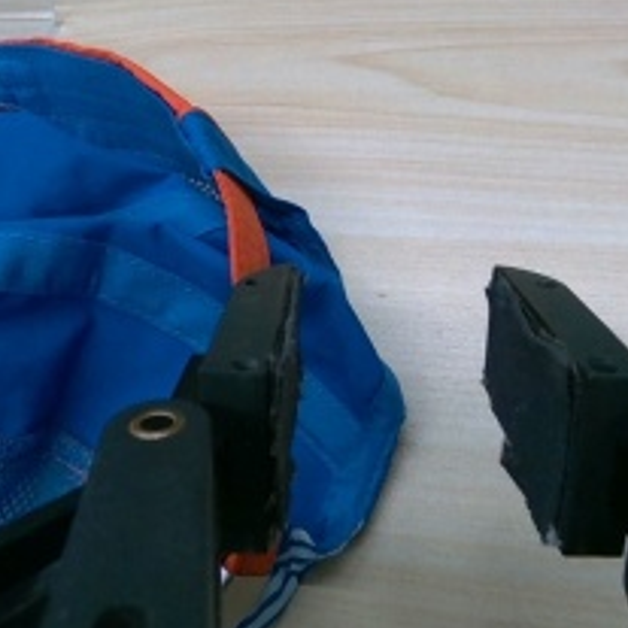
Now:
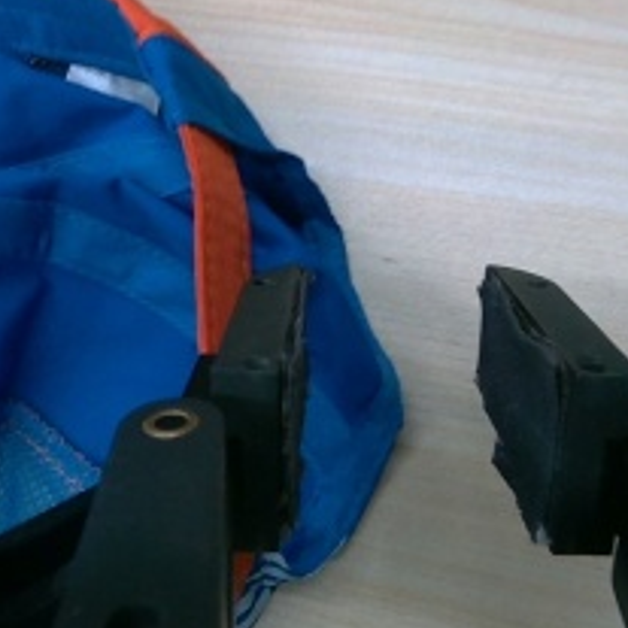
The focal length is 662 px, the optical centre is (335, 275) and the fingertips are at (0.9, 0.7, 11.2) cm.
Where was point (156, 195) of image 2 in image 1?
[190, 235]
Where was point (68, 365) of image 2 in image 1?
[110, 389]
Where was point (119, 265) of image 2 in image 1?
[156, 300]
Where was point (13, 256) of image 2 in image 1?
[70, 289]
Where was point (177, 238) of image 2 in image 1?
[207, 269]
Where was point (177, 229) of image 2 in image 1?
[205, 266]
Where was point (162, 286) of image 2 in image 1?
[191, 318]
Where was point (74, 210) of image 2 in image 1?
[122, 251]
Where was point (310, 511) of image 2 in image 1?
[329, 498]
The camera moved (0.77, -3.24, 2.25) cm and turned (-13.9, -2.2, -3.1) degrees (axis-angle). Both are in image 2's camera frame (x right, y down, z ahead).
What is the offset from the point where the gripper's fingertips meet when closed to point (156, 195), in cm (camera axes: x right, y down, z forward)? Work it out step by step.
Match in image 1: (190, 235)
Lens distortion: small
Corrected for the turn = (190, 235) rotated by (13.9, 2.2, 3.1) degrees = (217, 62)
Shift in y = 62 − 195 = -133 px
Pixels from centre = 62 − 275 = -213 px
Depth = (focal length × move down − pixels from centre × move ahead) ÷ shift = (662 × (-3.24) − (-213) × 2.25) ÷ (-133) = (-2144.88 − (-479.25)) ÷ (-133) = -1665.63 ÷ (-133) = 12.5 cm
Right of the camera = (x − centre x) × depth ÷ focal length = (156 − 335) × 12.5 ÷ 662 = -3.4 cm
Down from the camera = (y − centre y) × depth ÷ focal length = (195 − 275) × 12.5 ÷ 662 = -1.5 cm
From the fingertips = (right, down, depth) − fingertips = (-3.4, -1.5, 12.5) − (0.9, 0.7, 11.2) = (-4.3, -2.2, 1.3) cm
Between the fingers? no
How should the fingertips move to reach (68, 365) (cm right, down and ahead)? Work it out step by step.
Match in image 1: (110, 389)
Lens distortion: small
Corrected for the turn = (110, 389) rotated by (13.9, 2.2, 3.1) degrees = (139, 216)
Shift in y = 216 − 365 = -149 px
Pixels from centre = 216 − 275 = -59 px
Depth = (focal length × move down − pixels from centre × move ahead) ÷ shift = (662 × (-3.24) − (-59) × 2.25) ÷ (-149) = (-2144.88 − (-132.75)) ÷ (-149) = -2012.13 ÷ (-149) = 13.5 cm
Right of the camera = (x − centre x) × depth ÷ focal length = (68 − 335) × 13.5 ÷ 662 = -5.4 cm
Down from the camera = (y − centre y) × depth ÷ focal length = (365 − 275) × 13.5 ÷ 662 = 1.8 cm
From the fingertips = (right, down, depth) − fingertips = (-5.4, 1.8, 13.5) − (0.9, 0.7, 11.2) = (-6.3, 1.1, 2.3) cm
Between the fingers? no
